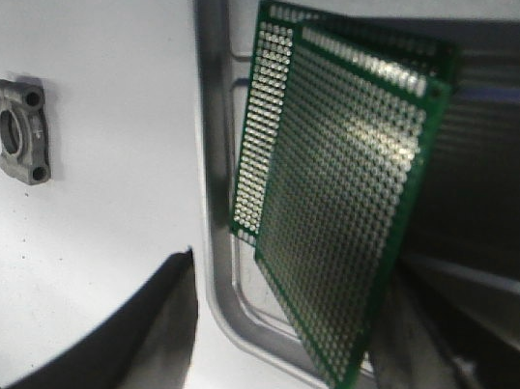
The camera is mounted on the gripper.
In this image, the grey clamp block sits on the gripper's left.
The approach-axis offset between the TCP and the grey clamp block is 5.5 inches.
